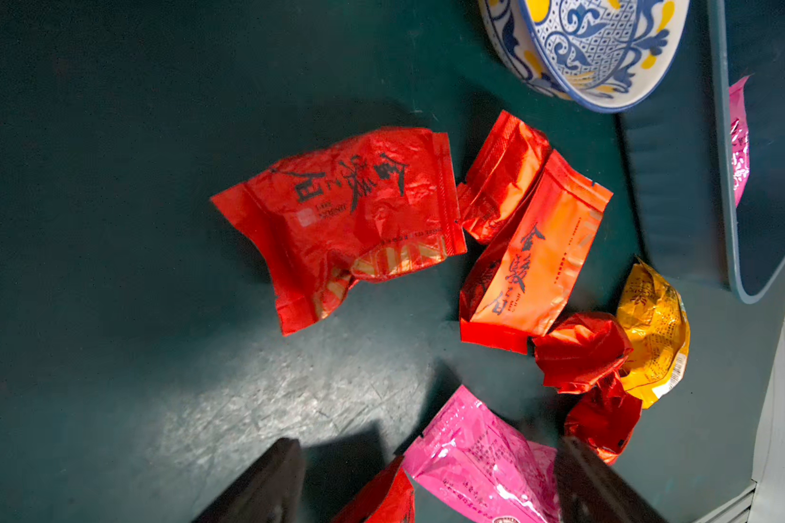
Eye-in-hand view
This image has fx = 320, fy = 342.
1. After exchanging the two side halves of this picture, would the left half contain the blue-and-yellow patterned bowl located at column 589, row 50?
yes
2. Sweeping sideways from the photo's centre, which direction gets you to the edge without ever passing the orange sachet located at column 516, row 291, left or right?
left
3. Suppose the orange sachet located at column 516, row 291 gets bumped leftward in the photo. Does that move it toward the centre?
yes
